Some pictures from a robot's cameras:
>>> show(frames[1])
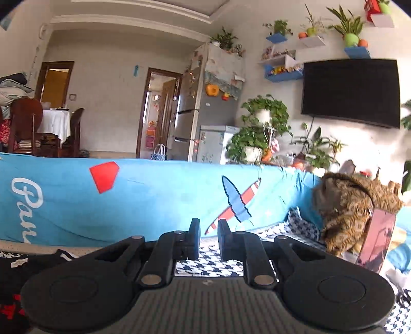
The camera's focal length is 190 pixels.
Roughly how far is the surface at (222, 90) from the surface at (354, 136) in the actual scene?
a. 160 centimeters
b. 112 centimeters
a
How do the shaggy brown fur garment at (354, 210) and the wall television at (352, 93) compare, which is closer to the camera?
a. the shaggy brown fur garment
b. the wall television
a
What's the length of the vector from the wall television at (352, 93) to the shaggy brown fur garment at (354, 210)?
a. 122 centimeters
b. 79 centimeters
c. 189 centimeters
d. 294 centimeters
a
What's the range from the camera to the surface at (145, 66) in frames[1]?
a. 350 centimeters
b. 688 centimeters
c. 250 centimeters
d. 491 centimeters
a
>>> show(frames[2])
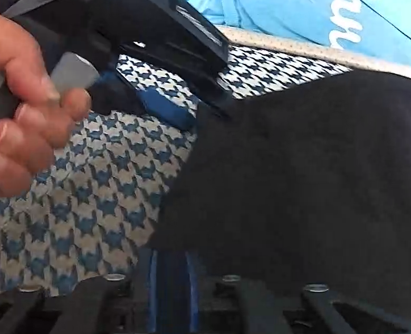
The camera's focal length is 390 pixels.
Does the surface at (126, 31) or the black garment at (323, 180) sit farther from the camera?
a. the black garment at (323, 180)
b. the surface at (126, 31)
a
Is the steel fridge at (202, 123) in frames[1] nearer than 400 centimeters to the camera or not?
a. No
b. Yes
b
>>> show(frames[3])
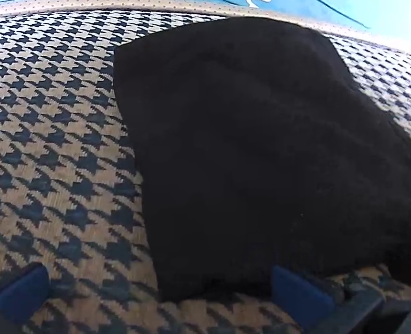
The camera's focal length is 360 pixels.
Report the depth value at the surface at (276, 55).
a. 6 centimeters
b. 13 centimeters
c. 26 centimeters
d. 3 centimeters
c
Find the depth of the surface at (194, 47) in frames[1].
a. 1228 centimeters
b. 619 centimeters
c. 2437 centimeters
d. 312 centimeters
d
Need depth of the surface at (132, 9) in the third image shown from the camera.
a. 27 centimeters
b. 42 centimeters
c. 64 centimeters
b
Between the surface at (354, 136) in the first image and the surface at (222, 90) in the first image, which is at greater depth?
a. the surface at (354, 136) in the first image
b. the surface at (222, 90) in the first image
b
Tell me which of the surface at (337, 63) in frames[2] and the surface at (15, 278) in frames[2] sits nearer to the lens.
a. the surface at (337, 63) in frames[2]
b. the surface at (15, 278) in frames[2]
b
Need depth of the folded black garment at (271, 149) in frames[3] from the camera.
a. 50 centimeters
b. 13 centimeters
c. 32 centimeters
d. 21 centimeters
d
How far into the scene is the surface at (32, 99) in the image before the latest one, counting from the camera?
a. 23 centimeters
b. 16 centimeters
b
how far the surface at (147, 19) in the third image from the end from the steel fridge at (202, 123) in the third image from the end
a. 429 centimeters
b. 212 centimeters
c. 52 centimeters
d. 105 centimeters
b
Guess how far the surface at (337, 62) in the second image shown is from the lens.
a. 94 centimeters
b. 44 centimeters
b
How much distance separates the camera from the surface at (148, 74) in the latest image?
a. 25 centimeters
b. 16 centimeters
a
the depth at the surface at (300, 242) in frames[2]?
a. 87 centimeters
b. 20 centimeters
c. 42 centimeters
b
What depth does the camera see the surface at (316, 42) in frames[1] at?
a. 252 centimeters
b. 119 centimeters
b
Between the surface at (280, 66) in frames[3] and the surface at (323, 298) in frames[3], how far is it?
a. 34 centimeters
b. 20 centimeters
b
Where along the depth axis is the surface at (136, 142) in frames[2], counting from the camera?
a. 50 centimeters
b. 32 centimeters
b
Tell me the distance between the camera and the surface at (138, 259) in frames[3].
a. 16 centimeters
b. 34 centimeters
a
